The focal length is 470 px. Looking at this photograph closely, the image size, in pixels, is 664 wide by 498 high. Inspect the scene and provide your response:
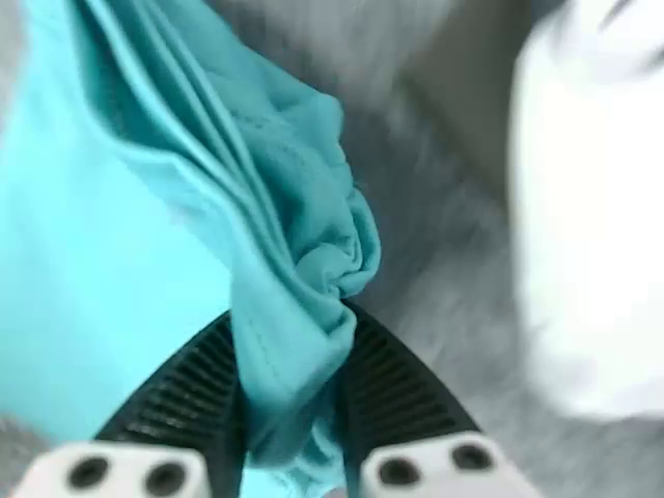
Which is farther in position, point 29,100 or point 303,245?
point 29,100

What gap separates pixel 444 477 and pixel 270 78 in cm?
10.6

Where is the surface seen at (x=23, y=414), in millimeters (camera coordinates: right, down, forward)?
(-121, 69, 188)

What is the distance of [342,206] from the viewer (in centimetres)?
12.6

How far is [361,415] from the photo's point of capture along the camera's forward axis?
8.9 cm

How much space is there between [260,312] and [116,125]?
0.06 m

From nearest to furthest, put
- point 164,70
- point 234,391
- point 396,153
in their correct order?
1. point 234,391
2. point 164,70
3. point 396,153

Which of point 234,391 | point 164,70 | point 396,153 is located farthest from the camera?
point 396,153

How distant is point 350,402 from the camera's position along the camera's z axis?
0.304ft

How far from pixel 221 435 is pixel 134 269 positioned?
0.09m

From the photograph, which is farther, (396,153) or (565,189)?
(396,153)

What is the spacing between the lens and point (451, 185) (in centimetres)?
14.7

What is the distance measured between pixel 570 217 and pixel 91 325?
0.16m

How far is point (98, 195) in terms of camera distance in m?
0.15

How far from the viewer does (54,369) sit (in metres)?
0.18

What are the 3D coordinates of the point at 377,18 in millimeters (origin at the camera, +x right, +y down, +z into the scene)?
(15, -66, 140)

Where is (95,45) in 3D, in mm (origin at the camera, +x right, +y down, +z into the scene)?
(-58, -50, 119)

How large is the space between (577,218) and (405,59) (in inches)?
2.65

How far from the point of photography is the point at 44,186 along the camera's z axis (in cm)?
15.8

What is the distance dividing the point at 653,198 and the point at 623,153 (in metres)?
0.01

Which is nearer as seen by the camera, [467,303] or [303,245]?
[303,245]

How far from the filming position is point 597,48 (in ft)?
0.33

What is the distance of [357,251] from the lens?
130mm
